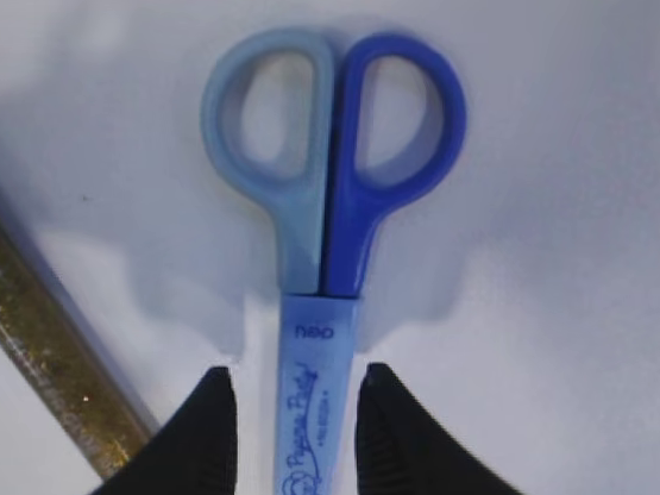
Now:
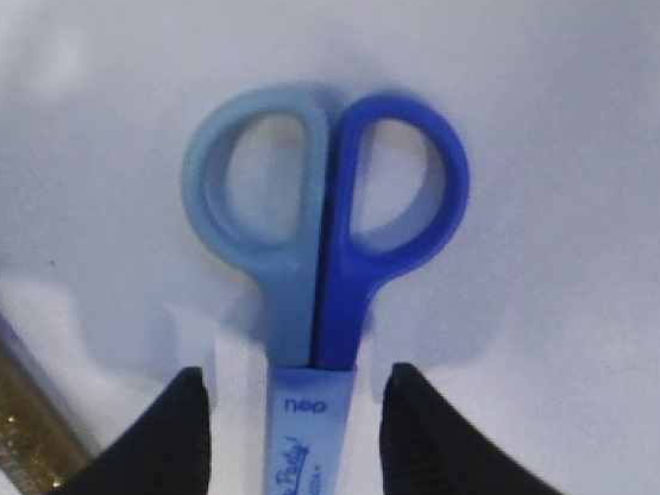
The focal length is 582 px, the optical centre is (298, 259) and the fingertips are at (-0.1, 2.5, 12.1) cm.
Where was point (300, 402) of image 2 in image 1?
[309, 329]
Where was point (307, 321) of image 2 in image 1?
[316, 251]
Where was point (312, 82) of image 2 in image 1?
[320, 23]
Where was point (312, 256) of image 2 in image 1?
[320, 188]
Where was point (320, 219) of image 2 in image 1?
[327, 154]
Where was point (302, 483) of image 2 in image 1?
[312, 408]
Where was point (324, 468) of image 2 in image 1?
[332, 393]
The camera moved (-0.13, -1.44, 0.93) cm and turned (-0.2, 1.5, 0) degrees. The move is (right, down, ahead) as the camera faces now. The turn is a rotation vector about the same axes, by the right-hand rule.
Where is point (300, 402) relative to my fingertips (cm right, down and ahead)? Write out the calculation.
Match in image 1: (309, 329)
Lens distortion: small
Without the rotation = (309, 329) rotated by (0.2, -1.5, 0) degrees = (294, 327)
Parallax in y = 327 − 402 = -75 px
Pixels from centre = 327 − 259 = 68 px
Depth = (focal length × move down − pixels from centre × move ahead) / parallax = (582 × (-1.44) − 68 × 0.93) / (-75) = (-838.08 − 63.24) / (-75) = -901.32 / (-75) = 12.0 cm
Right of the camera = (x − centre x) × depth / focal length = (300 − 298) × 12.0 / 582 = 0.0 cm
Down from the camera = (y − centre y) × depth / focal length = (402 − 259) × 12.0 / 582 = 2.9 cm
From the fingertips = (right, down, depth) − fingertips = (0.0, 2.9, 12.0) − (-0.1, 2.5, 12.1) = (0.1, 0.4, -0.1) cm
Between the fingers? yes
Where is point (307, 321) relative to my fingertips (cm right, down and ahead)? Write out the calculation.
Match in image 1: (316, 251)
Lens distortion: small
Without the rotation = (316, 251) rotated by (0.2, -1.5, 0) degrees = (301, 249)
Parallax in y = 249 − 321 = -72 px
Pixels from centre = 249 − 259 = -10 px
Depth = (focal length × move down − pixels from centre × move ahead) / parallax = (582 × (-1.44) − (-10) × 0.93) / (-72) = (-838.08 − (-9.3)) / (-72) = -828.78 / (-72) = 11.5 cm
Right of the camera = (x − centre x) × depth / focal length = (307 − 298) × 11.5 / 582 = 0.2 cm
Down from the camera = (y − centre y) × depth / focal length = (321 − 259) × 11.5 / 582 = 1.2 cm
From the fingertips = (right, down, depth) − fingertips = (0.2, 1.2, 11.5) − (-0.1, 2.5, 12.1) = (0.3, -1.3, -0.6) cm
Between the fingers? maybe
